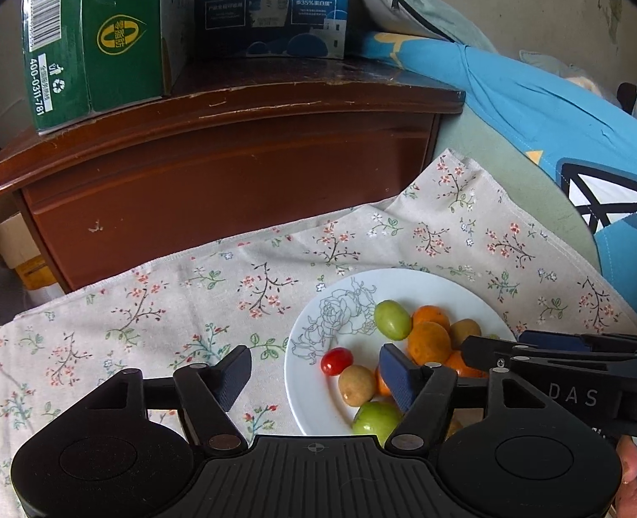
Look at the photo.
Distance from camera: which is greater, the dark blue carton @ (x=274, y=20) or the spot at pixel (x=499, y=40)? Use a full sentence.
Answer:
Measured from the camera, the farther of the dark blue carton @ (x=274, y=20) and the spot at pixel (x=499, y=40) is the spot at pixel (x=499, y=40).
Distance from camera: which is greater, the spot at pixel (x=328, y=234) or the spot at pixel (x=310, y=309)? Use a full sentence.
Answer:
Measured from the camera, the farther of the spot at pixel (x=328, y=234) and the spot at pixel (x=310, y=309) is the spot at pixel (x=328, y=234).
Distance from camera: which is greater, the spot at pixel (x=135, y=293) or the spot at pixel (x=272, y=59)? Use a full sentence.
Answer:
Measured from the camera, the farther of the spot at pixel (x=135, y=293) and the spot at pixel (x=272, y=59) is the spot at pixel (x=272, y=59).
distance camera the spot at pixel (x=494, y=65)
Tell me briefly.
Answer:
The depth of the spot at pixel (x=494, y=65) is 24.7 centimeters.
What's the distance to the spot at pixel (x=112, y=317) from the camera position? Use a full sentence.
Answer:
The photo places the spot at pixel (x=112, y=317) at a depth of 23.7 centimeters.
